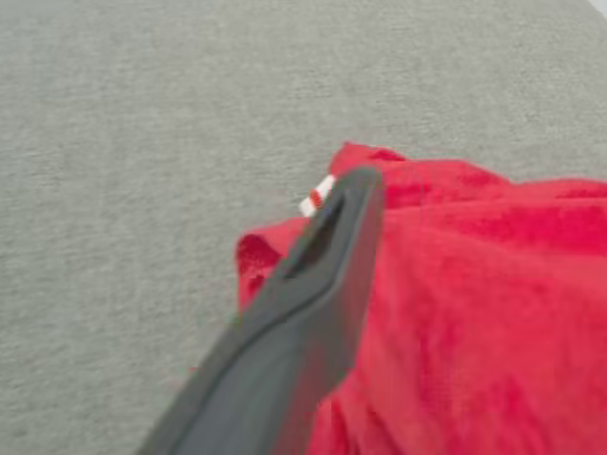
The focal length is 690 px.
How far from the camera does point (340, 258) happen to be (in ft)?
0.297

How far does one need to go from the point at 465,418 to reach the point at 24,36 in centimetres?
26.6

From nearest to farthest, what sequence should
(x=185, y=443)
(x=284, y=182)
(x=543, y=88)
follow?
(x=185, y=443), (x=284, y=182), (x=543, y=88)

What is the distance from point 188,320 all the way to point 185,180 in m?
0.060

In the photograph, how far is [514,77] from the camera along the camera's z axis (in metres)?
0.320

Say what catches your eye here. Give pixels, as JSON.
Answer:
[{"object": "crumpled red jersey garment", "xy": [510, 406]}]

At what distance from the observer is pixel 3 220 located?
0.862 ft

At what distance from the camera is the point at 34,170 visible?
10.95 inches

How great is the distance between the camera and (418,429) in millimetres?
164

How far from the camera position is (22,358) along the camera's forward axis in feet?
0.756

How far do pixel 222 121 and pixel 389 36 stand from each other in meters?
0.099

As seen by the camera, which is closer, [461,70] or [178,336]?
[178,336]

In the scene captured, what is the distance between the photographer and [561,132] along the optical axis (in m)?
0.294

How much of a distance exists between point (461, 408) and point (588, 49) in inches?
9.88

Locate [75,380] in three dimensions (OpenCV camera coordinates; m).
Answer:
(-0.062, 0.043, 0.225)

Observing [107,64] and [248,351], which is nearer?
[248,351]

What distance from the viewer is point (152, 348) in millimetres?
231

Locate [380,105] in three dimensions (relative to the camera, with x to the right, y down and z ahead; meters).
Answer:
(0.033, -0.054, 0.301)
